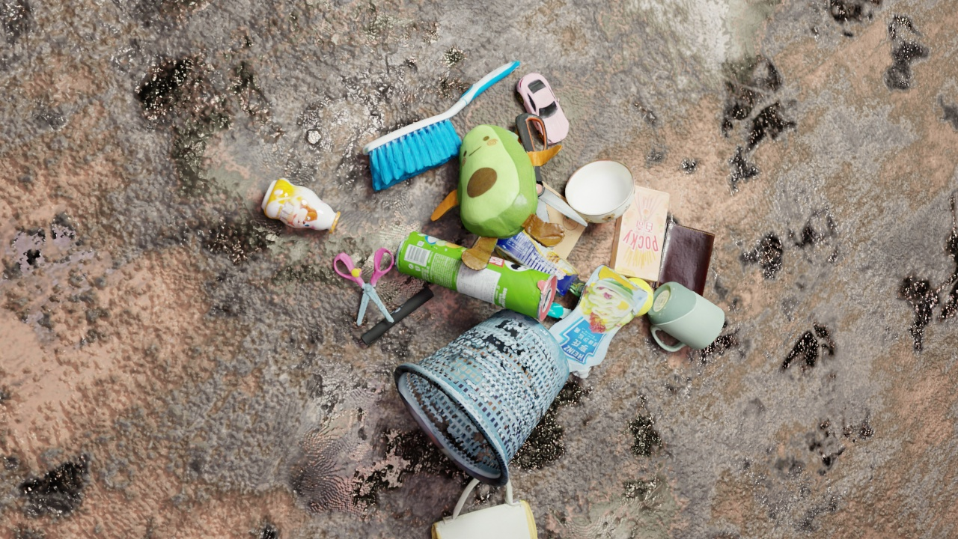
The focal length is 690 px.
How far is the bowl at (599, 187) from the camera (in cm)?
113.8
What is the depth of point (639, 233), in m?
1.172
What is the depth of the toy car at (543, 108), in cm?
114.0
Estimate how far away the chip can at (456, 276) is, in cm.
102.0
